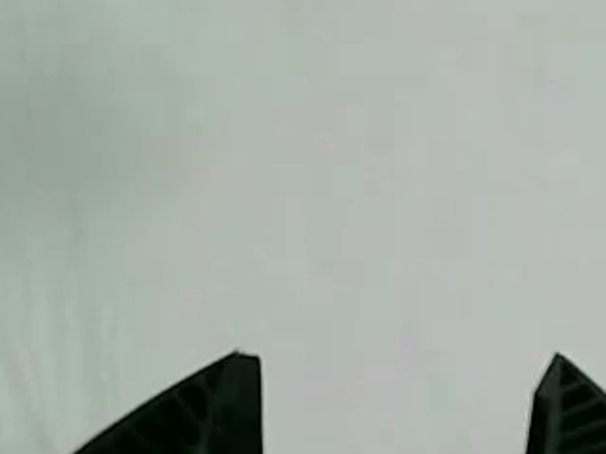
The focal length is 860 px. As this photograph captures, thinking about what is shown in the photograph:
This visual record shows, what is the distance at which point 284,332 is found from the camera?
236 mm

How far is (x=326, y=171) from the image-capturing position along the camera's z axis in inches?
9.19

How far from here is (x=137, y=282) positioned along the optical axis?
237 mm

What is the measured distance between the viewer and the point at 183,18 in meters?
0.233

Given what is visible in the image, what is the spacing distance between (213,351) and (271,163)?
0.054 m

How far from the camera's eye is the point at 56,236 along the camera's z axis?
23.8cm

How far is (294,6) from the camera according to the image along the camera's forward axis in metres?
0.232

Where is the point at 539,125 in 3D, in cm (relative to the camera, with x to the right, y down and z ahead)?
(6.3, -2.7, 23.0)

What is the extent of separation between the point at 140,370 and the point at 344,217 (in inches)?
2.77

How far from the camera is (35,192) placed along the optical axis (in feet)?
0.779

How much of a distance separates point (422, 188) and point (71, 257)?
0.098m

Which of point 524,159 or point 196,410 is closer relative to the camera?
point 196,410

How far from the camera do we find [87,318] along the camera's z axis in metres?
0.239

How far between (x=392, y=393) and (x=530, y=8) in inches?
4.28

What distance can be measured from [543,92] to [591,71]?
0.013 m

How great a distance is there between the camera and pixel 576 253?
9.11 inches

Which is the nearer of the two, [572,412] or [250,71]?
[572,412]

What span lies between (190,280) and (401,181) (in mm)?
63

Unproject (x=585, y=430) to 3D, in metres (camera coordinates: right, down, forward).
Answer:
(0.036, 0.026, 0.108)

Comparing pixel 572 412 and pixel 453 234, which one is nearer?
pixel 572 412

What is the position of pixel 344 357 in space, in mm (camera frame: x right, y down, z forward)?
(11, 36, 236)
